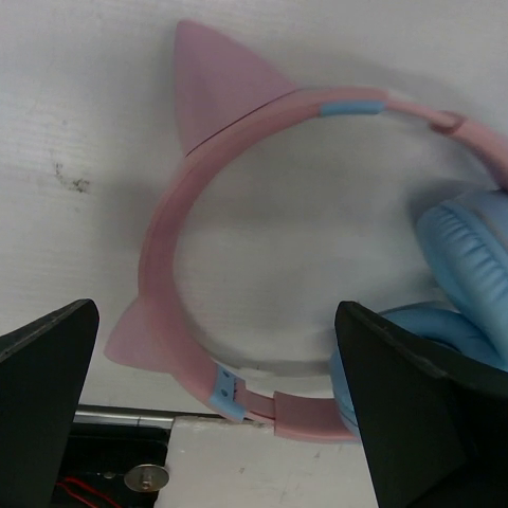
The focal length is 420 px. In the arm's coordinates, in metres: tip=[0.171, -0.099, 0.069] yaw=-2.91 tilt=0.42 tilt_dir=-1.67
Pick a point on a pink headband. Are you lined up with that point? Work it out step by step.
Pink headband: at (234, 101)
Spot straight below the gripper: (203, 238)
Error right in the picture ≈ 0.015 m
Error up in the picture ≈ 0.063 m
Picture right, in the arm's axes = (cos(yaw), sin(yaw)) = (cos(-2.91), sin(-2.91)) = (-0.973, -0.230)
Picture up, in the arm's axes = (-sin(yaw), cos(yaw)) = (0.230, -0.973)
Move = error right * picture right + error up * picture up = 0.015 * (-0.973, -0.230) + 0.063 * (0.230, -0.973) = (0.000, -0.065) m
Goal = tip + move = (0.171, -0.099) + (0.000, -0.065) = (0.171, -0.164) m
Distance to move = sqrt(0.000^2 + (-0.065)^2) = 0.065 m
Lined up (within 0.02 m)? 0.065 >= 0.02, so no
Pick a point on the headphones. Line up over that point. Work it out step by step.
Headphones: at (497, 248)
Spot straight below the gripper: (203, 238)
Error right in the picture ≈ 0.109 m
Error up in the picture ≈ 0.016 m, after correcting for the viewing angle (in raw pixels, the point is below the landing spot)
Picture right, in the arm's axes = (cos(yaw), sin(yaw)) = (cos(-2.91), sin(-2.91)) = (-0.973, -0.230)
Picture up, in the arm's axes = (-sin(yaw), cos(yaw)) = (0.230, -0.973)
Move = error right * picture right + error up * picture up = 0.109 * (-0.973, -0.230) + 0.016 * (0.230, -0.973) = (-0.102, -0.041) m
Goal = tip + move = (0.171, -0.099) + (-0.102, -0.041) = (0.069, -0.140) m
Distance to move = sqrt((-0.102)^2 + (-0.041)^2) = 0.110 m
Lined up before the move (within 0.02 m)? 0.110 >= 0.02, so no
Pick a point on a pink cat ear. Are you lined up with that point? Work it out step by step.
Pink cat ear: at (225, 82)
Spot straight below the gripper: (203, 238)
Error right in the picture ≈ 0.011 m
Error up in the picture ≈ 0.070 m
Picture right, in the arm's axes = (cos(yaw), sin(yaw)) = (cos(-2.91), sin(-2.91)) = (-0.973, -0.230)
Picture up, in the arm's axes = (-sin(yaw), cos(yaw)) = (0.230, -0.973)
Move = error right * picture right + error up * picture up = 0.011 * (-0.973, -0.230) + 0.070 * (0.230, -0.973) = (0.005, -0.071) m
Goal = tip + move = (0.171, -0.099) + (0.005, -0.071) = (0.176, -0.170) m
Distance to move = sqrt(0.005^2 + (-0.071)^2) = 0.071 m
Lined up (within 0.02 m)? 0.071 >= 0.02, so no
